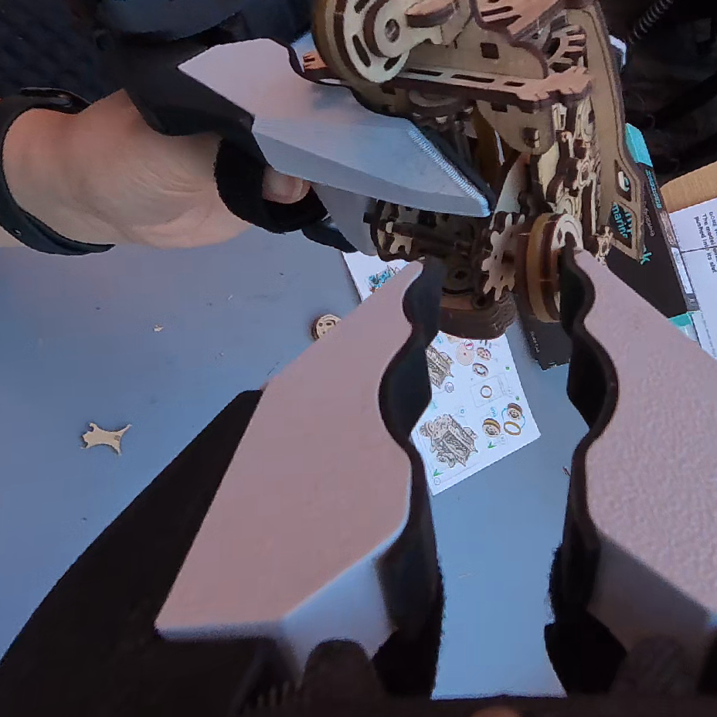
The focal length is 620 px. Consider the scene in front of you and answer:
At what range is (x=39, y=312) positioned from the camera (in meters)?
0.470

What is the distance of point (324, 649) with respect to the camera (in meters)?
0.065

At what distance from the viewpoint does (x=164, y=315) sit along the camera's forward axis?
1.642ft

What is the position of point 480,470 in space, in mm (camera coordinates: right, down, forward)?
(124, 104, 579)

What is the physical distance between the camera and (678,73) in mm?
2352

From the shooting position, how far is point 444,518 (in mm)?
555

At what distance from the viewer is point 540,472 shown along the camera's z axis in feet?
1.999

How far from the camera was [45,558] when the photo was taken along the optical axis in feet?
1.449

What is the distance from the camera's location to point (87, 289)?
19.07 inches

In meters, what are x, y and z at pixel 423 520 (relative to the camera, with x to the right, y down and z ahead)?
(0.009, 0.019, 0.077)

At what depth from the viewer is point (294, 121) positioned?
16.1 cm
